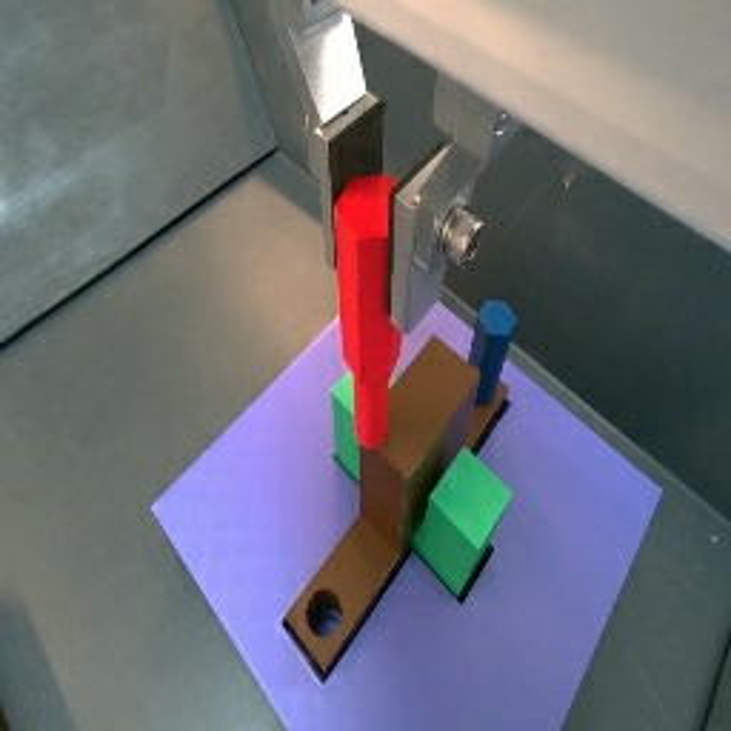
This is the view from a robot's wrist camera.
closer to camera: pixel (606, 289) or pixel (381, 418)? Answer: pixel (381, 418)
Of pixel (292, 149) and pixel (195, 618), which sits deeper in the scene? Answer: pixel (292, 149)
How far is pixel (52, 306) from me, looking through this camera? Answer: 16.4 inches
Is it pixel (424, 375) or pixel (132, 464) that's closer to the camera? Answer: pixel (424, 375)
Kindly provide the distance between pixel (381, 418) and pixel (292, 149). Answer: 15.4 inches
